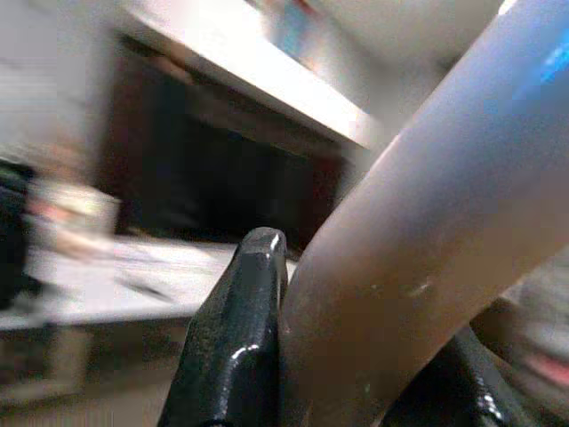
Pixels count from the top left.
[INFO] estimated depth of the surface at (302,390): 6.0 cm
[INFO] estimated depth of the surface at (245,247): 7.8 cm
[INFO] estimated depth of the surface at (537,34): 5.4 cm
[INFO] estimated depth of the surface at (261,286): 6.6 cm
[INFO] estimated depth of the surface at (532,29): 5.4 cm
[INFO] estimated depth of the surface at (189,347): 5.7 cm
